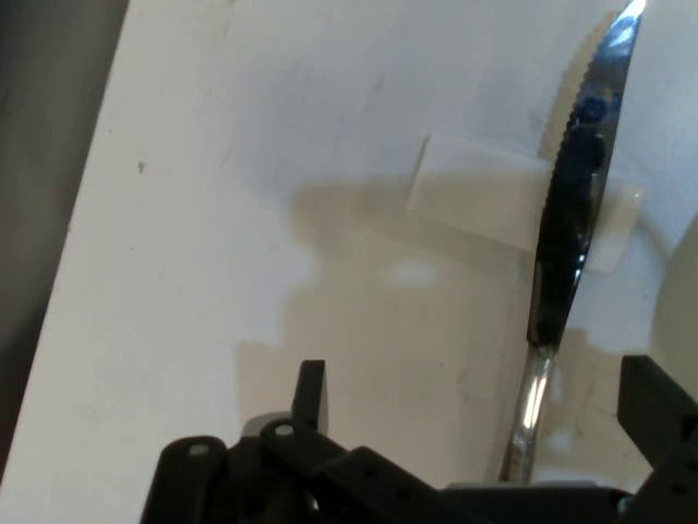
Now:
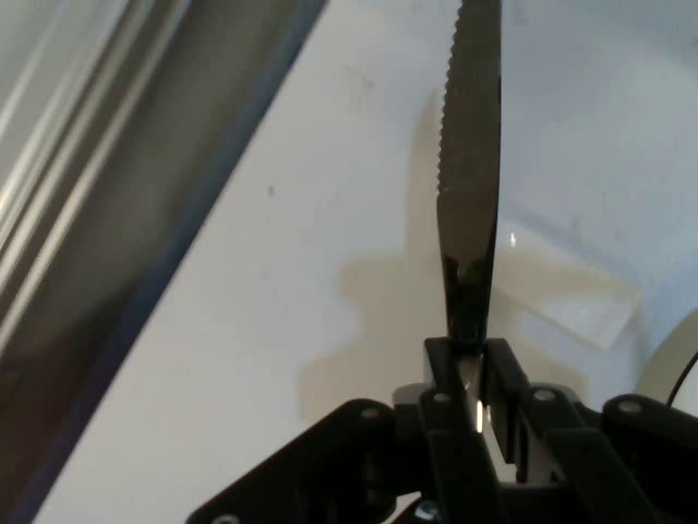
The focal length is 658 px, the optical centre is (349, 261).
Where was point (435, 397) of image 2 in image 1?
on the gripper
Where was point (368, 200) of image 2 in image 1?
[275, 160]
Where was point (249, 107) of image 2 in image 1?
[99, 73]
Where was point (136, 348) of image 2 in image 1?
[40, 404]
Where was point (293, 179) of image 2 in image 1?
[176, 154]
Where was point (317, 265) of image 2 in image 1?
[233, 255]
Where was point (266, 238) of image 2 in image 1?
[162, 235]
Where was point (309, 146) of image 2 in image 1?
[185, 107]
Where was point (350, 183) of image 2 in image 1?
[248, 144]
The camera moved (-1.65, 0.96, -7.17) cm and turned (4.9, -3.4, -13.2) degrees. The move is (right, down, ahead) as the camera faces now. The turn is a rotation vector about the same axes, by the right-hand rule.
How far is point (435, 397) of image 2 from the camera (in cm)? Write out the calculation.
Same point in image 1: it moves with the camera, so can't triangulate
Depth ~ 13.7 cm
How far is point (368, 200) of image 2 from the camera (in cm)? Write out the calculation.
Same point in image 1: (275, 160)
Lens distortion: small
With the camera's turn undone = (275, 160) rotated by (-4.9, 3.4, 13.2) degrees = (333, 207)
Disparity in x = 333 - 368 = -35 px
Pixels from centre = 333 - 349 = -16 px
Depth = (focal length * move right - pixels from centre * move ahead) / disparity = (658 * (-1.65) - (-16) * (-7.17)) / (-35) = (-1085.7 - 114.72) / (-35) = -1200.42 / (-35) = 34.3 cm
